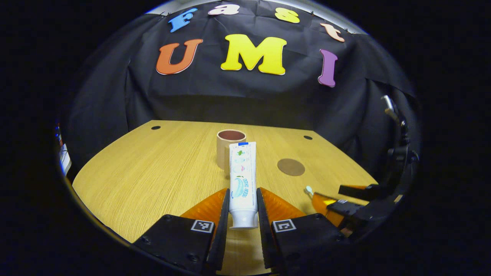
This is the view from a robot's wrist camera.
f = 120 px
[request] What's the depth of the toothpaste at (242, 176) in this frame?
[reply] 140 mm
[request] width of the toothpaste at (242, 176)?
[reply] 30 mm
